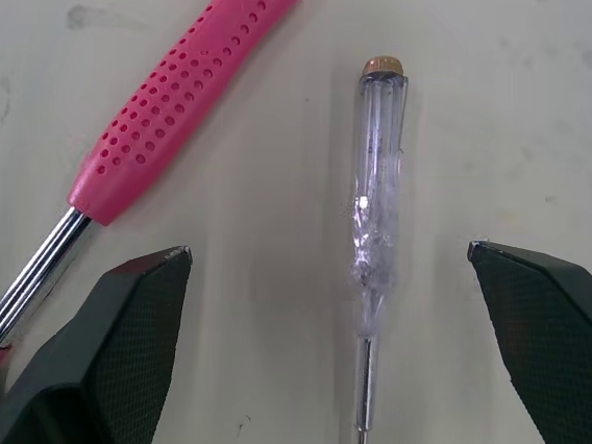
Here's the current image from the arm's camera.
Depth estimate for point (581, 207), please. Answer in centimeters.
The range from the camera to point (581, 207) is 12.8 cm.
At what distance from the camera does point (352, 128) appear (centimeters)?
The camera sees point (352, 128) at a depth of 12.6 cm.
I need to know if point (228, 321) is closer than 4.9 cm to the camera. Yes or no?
No
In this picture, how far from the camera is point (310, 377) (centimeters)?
Point (310, 377) lies at roughly 11.5 cm from the camera.
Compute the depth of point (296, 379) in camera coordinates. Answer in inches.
The depth of point (296, 379) is 4.5 in.
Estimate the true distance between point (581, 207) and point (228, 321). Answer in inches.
As the crow flies, point (581, 207) to point (228, 321) is 4.5 in.
